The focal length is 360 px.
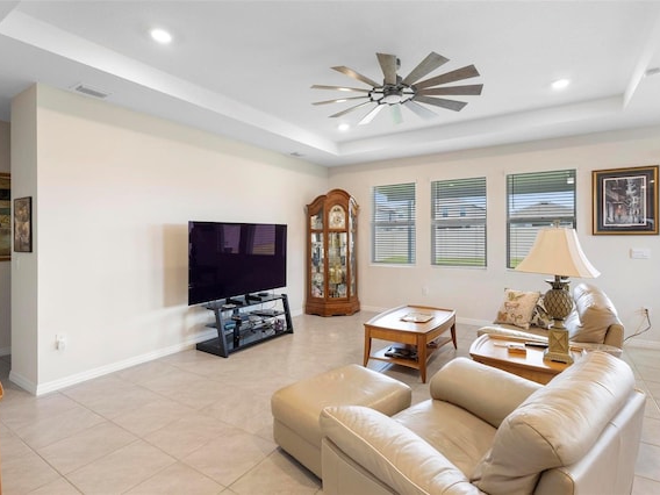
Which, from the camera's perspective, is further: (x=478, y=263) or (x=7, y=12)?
(x=478, y=263)

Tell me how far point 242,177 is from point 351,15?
9.38ft

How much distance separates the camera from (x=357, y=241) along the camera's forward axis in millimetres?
6335

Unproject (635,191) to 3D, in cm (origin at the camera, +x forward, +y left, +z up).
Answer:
(419, -361, 67)

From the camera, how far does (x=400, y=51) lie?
9.46 ft

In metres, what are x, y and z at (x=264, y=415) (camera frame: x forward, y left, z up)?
(2.64, 0.48, -1.22)

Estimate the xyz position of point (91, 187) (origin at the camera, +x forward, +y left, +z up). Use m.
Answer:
(3.37, 2.20, 0.55)

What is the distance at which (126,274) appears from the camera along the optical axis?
3.65 m

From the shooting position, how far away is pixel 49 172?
122 inches

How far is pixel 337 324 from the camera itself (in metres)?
5.26

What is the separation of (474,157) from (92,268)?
4.96 m

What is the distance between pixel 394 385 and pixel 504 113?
368cm

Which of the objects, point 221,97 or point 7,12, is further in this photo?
point 221,97

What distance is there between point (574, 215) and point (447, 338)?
2.42 meters

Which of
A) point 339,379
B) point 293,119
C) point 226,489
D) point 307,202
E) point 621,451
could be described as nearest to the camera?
point 621,451

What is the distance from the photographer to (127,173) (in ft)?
12.0

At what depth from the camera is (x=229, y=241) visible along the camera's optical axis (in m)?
4.22

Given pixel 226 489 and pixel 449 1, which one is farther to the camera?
pixel 449 1

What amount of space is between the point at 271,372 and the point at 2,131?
12.6 feet

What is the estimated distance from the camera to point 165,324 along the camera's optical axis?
4.02 meters

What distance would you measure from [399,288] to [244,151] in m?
3.21

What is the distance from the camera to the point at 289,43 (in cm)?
279

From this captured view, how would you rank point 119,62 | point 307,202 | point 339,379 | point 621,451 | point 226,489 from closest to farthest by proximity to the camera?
1. point 621,451
2. point 226,489
3. point 339,379
4. point 119,62
5. point 307,202
